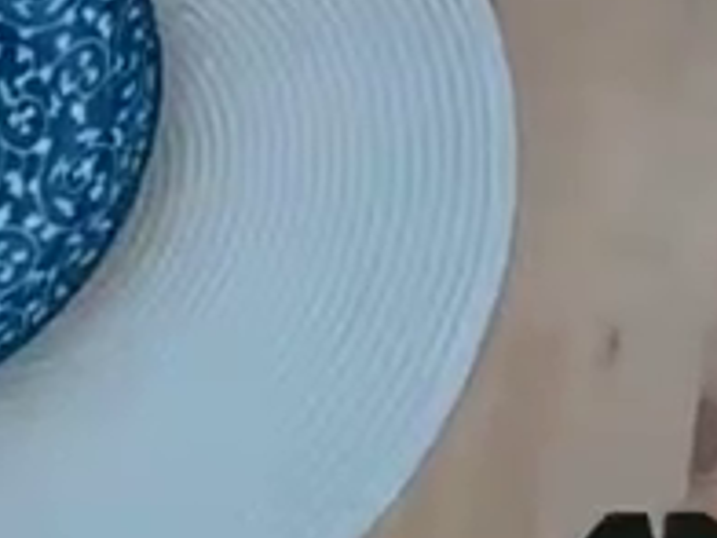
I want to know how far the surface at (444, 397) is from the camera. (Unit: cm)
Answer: About 37.8 cm.
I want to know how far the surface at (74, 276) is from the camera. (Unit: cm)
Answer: About 41.0 cm.
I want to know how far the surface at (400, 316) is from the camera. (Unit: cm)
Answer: About 39.2 cm.
